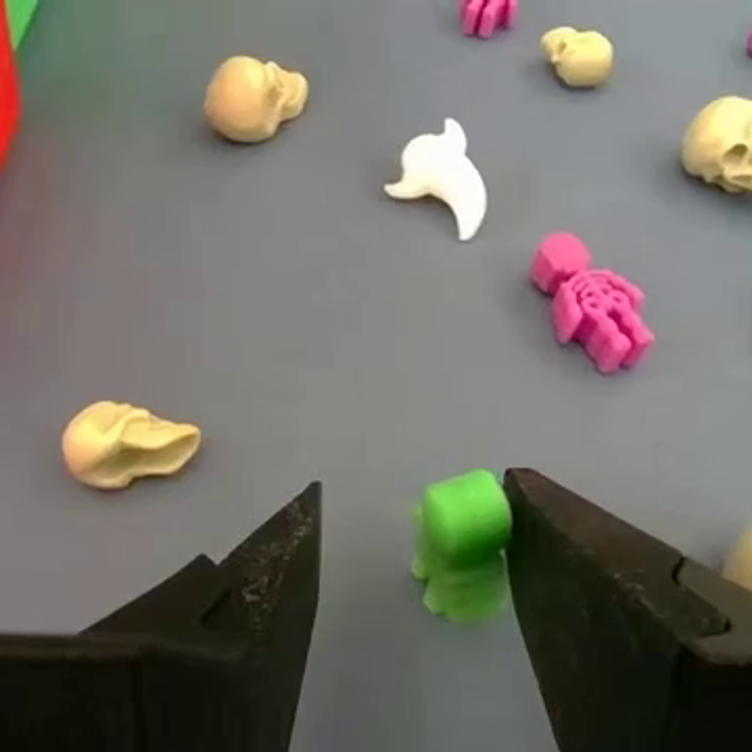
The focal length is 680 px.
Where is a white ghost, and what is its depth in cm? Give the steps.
Position in the image: (439, 172)
Endpoints: (404, 147), (485, 198)
Size in the image = √((485 − 404)² + (198 − 147)²) = 96 px
Real size ≈ 2.6 cm
Depth = focal length × real size / size in the image = 680 × 2.6 / 96 = 18.4 cm
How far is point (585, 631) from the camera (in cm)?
7.5
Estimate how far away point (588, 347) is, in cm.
15.1
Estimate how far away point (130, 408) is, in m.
0.130
